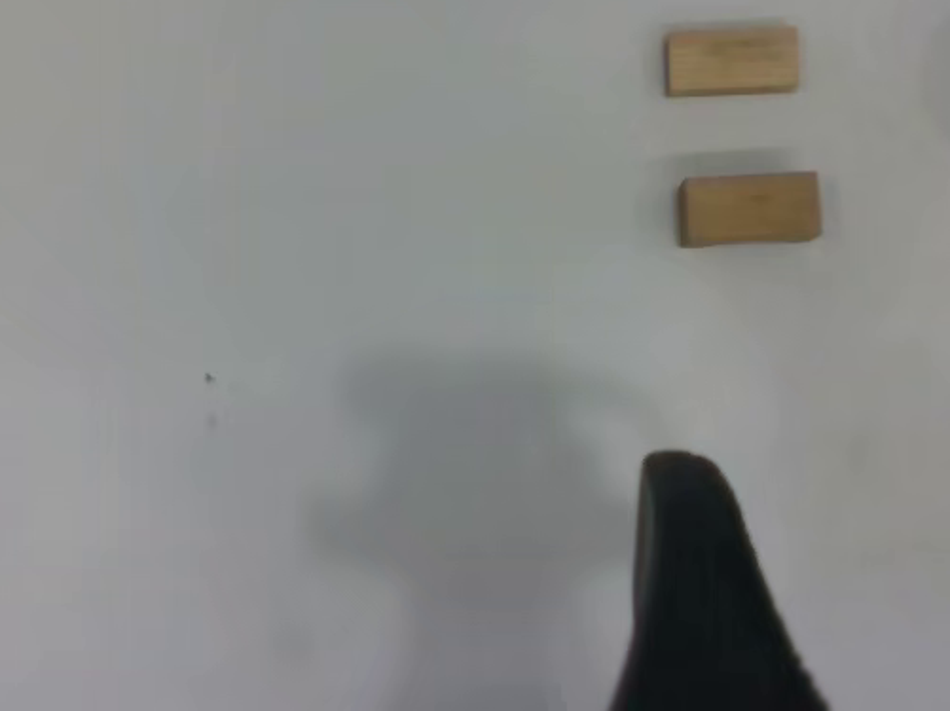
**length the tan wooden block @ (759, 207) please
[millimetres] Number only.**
64

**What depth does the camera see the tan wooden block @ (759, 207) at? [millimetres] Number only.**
545

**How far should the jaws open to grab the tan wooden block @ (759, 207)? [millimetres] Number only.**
31

